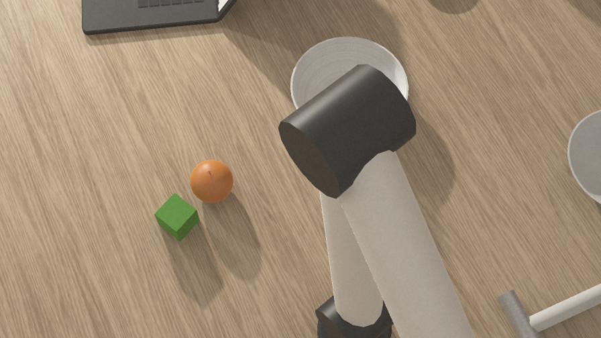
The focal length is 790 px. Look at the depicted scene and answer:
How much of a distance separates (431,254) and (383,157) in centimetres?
9.3

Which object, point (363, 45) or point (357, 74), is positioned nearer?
point (357, 74)

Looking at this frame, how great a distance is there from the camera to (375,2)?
4.496 feet

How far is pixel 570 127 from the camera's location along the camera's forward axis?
1.274 metres

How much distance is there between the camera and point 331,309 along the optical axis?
0.997m

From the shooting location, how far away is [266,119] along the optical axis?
4.179ft

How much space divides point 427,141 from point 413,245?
62.7 centimetres

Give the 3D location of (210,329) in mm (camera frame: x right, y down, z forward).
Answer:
(-129, 230, 1133)

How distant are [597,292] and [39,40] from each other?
0.970m

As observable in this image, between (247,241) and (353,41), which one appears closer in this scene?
(247,241)

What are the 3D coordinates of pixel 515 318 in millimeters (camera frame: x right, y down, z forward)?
(305, 213, 1121)

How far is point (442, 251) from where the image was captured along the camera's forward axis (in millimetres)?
1186

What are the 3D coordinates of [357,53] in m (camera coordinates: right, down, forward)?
(0.094, -0.188, 1.293)

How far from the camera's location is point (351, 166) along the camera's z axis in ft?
2.066

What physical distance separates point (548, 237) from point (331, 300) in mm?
389

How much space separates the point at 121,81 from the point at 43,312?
1.291 ft

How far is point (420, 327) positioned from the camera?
66.1cm

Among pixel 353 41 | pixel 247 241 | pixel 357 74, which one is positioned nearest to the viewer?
pixel 357 74

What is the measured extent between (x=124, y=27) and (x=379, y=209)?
81.9 cm

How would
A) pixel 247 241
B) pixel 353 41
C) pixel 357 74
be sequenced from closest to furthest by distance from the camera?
pixel 357 74, pixel 247 241, pixel 353 41

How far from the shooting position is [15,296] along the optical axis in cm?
114.9

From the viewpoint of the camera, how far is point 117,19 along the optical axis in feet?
4.378

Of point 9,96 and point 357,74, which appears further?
point 9,96
